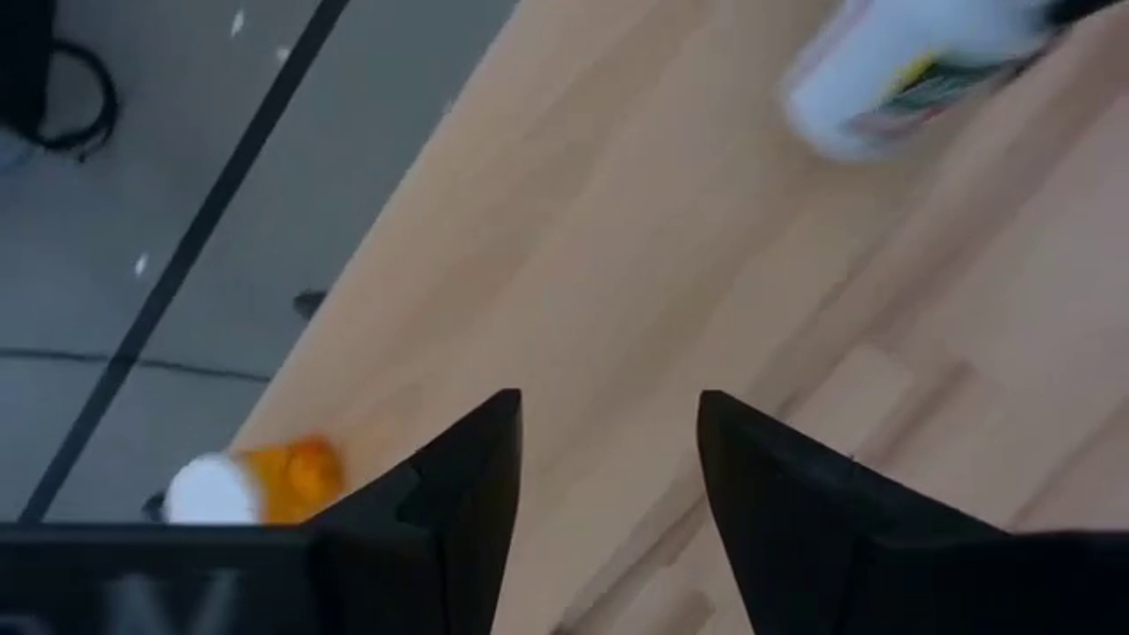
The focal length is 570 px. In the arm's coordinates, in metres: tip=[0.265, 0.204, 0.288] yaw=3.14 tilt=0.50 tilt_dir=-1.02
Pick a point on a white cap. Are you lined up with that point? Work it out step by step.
White cap: at (214, 496)
Spot straight below the gripper: (685, 387)
Gap right in the image ≈ -0.191 m
Gap up in the image ≈ -0.044 m
Image right, in the arm's axes = (cos(yaw), sin(yaw)) = (cos(3.14), sin(3.14)) = (-1.000, 0.002)
Image up, in the arm's axes = (-sin(yaw), cos(yaw)) = (-0.002, -1.000)
Move = gap right * image right + gap up * image up = -0.191 * (-1.000, 0.002) + (-0.044) * (-0.002, -1.000) = (0.191, 0.044) m
Goal = tip + move = (0.265, 0.204) + (0.191, 0.044) = (0.456, 0.248) m
Length of the move = sqrt(0.191^2 + 0.044^2) = 0.196 m
Lined up (within 0.02 m)? 0.196 >= 0.02, so no
